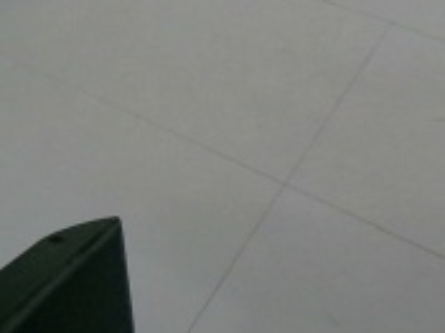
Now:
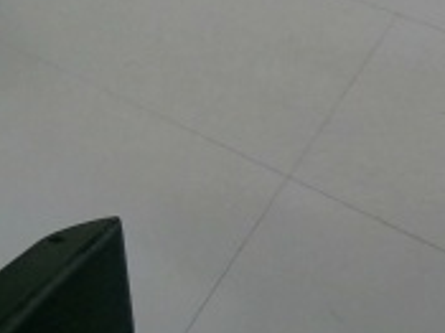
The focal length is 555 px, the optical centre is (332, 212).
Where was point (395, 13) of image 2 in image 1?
[389, 21]
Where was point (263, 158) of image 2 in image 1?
[259, 165]
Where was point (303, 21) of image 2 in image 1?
[299, 30]
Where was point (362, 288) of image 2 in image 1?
[358, 293]
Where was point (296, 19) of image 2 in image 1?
[291, 27]
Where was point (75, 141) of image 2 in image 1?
[73, 149]
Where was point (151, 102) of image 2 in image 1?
[148, 111]
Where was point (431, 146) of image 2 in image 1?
[425, 151]
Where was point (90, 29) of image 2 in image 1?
[87, 39]
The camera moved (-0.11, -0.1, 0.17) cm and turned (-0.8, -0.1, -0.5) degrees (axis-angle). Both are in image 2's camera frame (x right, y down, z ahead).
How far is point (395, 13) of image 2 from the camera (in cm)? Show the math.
Match in image 1: (389, 21)
Lens distortion: small
Corrected for the turn = (389, 21) rotated by (0.8, 0.1, 0.5) degrees = (392, 13)
Disparity in x = 392 − 395 = -3 px, too small to triangulate
Depth ≈ 24.5 cm
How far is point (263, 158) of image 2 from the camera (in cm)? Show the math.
Match in image 1: (259, 165)
Lens distortion: small
Corrected for the turn = (259, 165) rotated by (0.8, 0.1, 0.5) degrees = (260, 157)
Disparity in x = 260 − 263 = -3 px, too small to triangulate
Depth ≈ 22.0 cm
